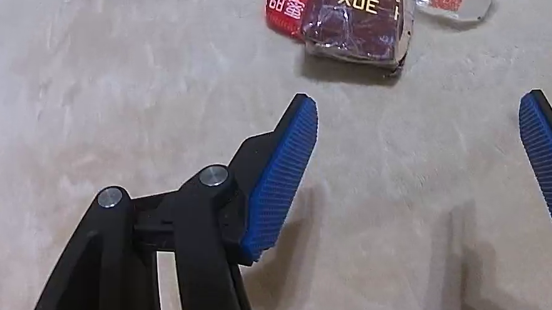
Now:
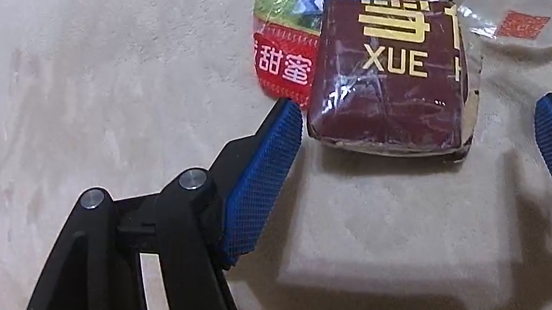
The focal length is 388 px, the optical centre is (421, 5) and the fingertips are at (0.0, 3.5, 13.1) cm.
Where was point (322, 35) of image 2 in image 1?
out of view
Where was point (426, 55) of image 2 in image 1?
[377, 2]
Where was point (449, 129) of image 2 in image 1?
[386, 46]
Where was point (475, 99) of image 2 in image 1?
[407, 37]
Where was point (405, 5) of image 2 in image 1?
out of view
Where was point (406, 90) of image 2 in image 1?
[363, 19]
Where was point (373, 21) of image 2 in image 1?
out of view
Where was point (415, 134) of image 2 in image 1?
[365, 46]
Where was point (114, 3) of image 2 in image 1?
out of view
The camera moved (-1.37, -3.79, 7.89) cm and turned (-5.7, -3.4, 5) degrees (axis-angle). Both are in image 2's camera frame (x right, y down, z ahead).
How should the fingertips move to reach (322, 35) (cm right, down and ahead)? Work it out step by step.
Match in image 1: out of view, so can't triangulate
Estimated depth: about 12.7 cm
Right of the camera = (x - centre x) * depth / focal length = (322 - 421) * 12.7 / 388 = -3.2 cm
Down from the camera = (y - centre y) * depth / focal length = (35 - 5) * 12.7 / 388 = 1.0 cm
Offset = (right, down, depth) - fingertips = (-3.2, 1.0, 12.7) - (0.0, 3.5, 13.1) = (-3.2, -2.5, -0.4) cm
Between the fingers? no
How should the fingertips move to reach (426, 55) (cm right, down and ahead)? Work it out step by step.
Match in image 1: (377, 2)
Lens distortion: small
With the camera's turn undone = (377, 2) rotated by (5.7, 3.4, -5) degrees = (398, -34)
Parallax in y = -34 - 55 = -89 px
Pixels from centre = -34 - 5 = -39 px
Depth = (focal length * move down - pixels from centre * move ahead) / parallax = (388 * (-3.79) - (-39) * 7.89) / (-89) = (-1470.52 - (-307.71)) / (-89) = -1162.81 / (-89) = 13.1 cm
Right of the camera = (x - centre x) * depth / focal length = (426 - 421) * 13.1 / 388 = 0.2 cm
Down from the camera = (y - centre y) * depth / focal length = (55 - 5) * 13.1 / 388 = 1.7 cm
Offset = (right, down, depth) - fingertips = (0.2, 1.7, 13.1) - (0.0, 3.5, 13.1) = (0.2, -1.8, 0.0) cm
Between the fingers? maybe
